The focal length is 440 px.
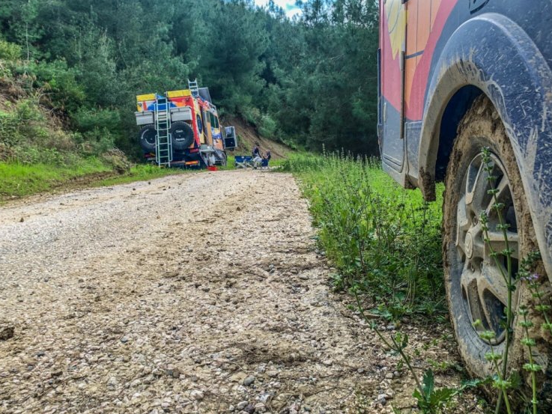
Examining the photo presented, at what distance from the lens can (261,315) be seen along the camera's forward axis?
251cm

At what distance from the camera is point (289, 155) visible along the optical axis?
121 feet

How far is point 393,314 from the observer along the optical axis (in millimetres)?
2364

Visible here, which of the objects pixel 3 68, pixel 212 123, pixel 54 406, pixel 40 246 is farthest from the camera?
pixel 212 123

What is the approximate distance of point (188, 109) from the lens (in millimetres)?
19056

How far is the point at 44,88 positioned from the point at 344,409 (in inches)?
738

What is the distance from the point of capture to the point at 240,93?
32441 mm

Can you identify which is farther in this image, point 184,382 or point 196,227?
point 196,227

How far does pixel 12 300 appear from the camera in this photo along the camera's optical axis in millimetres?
2926

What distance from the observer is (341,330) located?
7.43 ft

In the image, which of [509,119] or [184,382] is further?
[184,382]

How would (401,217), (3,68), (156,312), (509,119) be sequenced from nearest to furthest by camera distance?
(509,119), (156,312), (401,217), (3,68)

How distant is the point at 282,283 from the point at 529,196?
204 cm

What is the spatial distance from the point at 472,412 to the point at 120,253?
3.29m

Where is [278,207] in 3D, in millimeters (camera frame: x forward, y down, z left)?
(6868, 0, -46)

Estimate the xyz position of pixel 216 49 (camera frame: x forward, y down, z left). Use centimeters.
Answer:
(3088, -1101, 417)

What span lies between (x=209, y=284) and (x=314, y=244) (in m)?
1.32

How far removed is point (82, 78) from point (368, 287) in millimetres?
19649

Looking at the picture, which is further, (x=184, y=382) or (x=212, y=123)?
(x=212, y=123)

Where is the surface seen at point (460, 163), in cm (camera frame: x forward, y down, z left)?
(185, -18, -77)

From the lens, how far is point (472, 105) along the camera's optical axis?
1716mm

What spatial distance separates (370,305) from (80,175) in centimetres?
1207

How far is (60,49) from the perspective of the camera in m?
20.0
